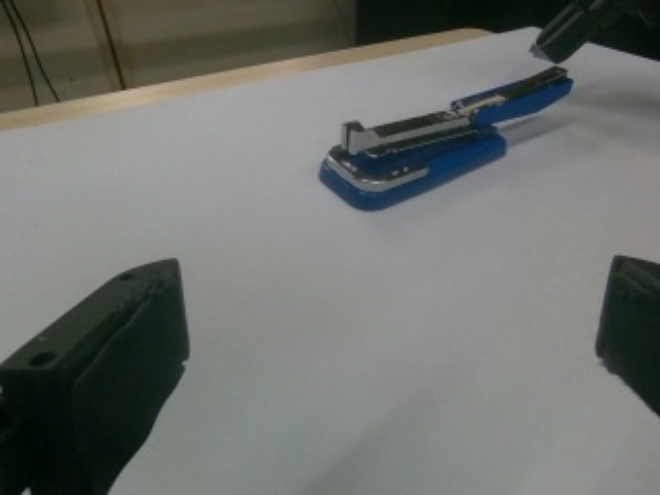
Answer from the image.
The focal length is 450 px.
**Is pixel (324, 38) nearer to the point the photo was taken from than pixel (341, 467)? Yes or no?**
no

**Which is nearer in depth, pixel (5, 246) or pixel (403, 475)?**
pixel (403, 475)

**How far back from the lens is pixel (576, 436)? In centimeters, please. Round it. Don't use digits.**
sixteen centimetres

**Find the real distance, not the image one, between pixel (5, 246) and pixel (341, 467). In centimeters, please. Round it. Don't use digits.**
twenty-one centimetres

